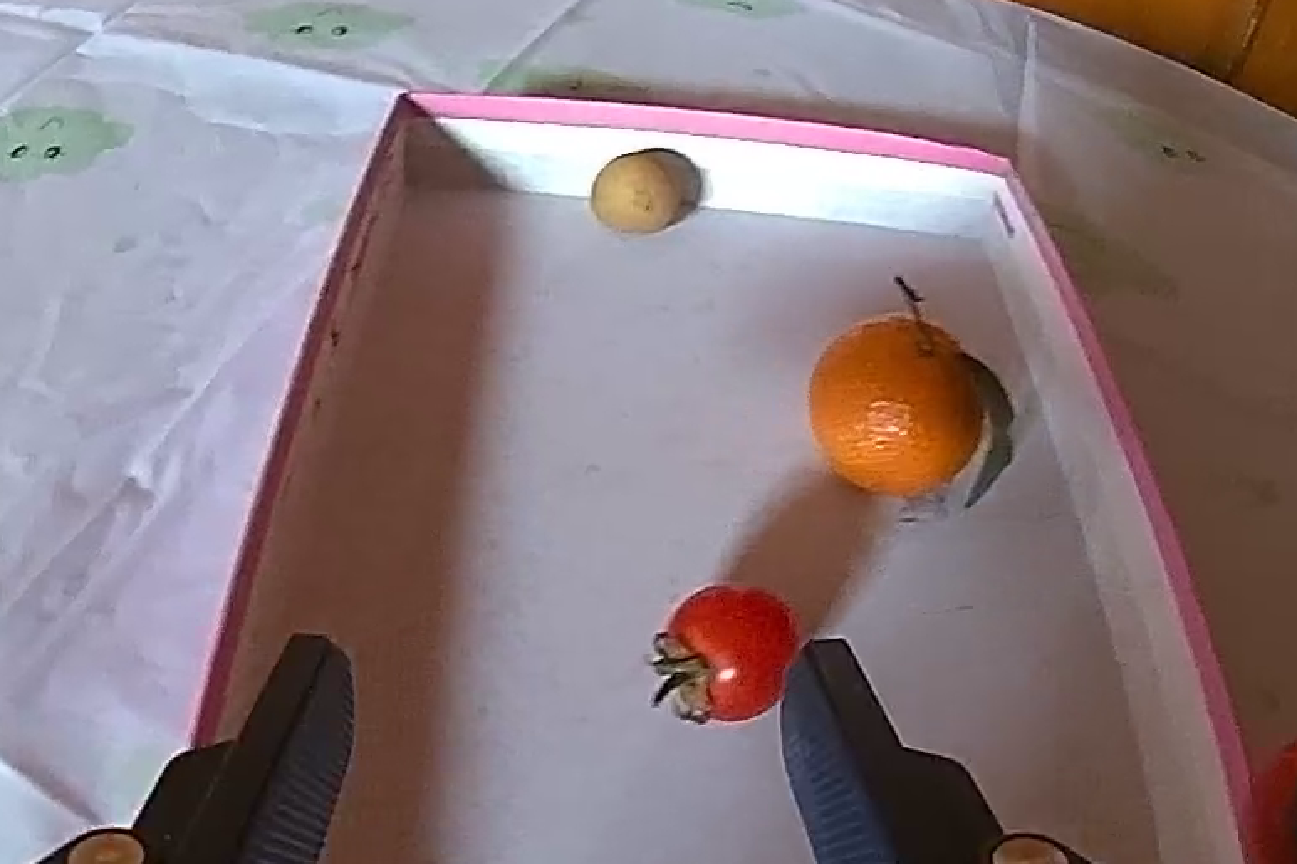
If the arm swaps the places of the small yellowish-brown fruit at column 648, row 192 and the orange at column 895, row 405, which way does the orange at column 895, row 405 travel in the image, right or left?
left

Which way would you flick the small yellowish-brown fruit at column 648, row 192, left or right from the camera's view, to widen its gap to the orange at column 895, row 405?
left

